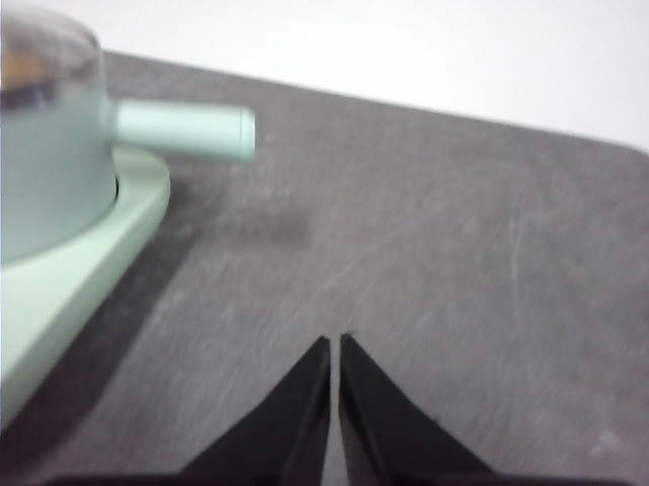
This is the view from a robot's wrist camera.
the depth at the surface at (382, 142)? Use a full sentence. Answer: From the lens, the surface at (382, 142) is about 0.578 m away.
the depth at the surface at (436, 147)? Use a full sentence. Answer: From the lens, the surface at (436, 147) is about 0.589 m away.
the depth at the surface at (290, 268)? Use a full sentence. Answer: From the lens, the surface at (290, 268) is about 0.353 m away.
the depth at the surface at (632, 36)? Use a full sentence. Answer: From the lens, the surface at (632, 36) is about 0.616 m away.
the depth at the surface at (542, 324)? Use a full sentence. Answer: From the lens, the surface at (542, 324) is about 0.346 m away.
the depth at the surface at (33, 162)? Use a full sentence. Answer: From the lens, the surface at (33, 162) is about 0.217 m away.
